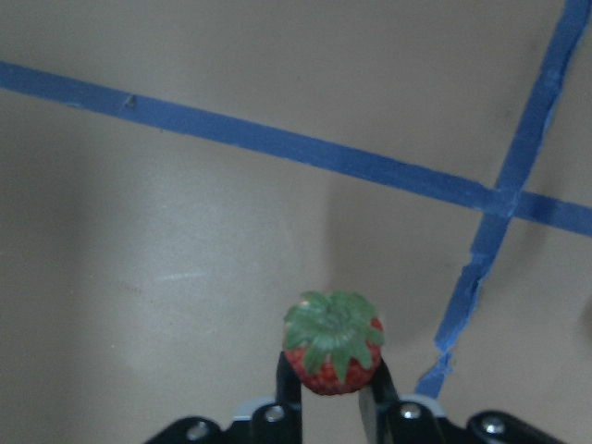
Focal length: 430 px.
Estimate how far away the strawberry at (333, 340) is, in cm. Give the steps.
Physical size ≈ 3.1 cm
Edge pixels: (333, 292), (333, 394)
Size in pixels = 394 - 292 = 102 px
Distance from the camera = focal length × physical size / size in pixels = 430 × 3.1 / 102 = 13.1 cm
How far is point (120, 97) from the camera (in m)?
0.15
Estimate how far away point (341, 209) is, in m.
0.16
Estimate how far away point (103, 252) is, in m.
0.17
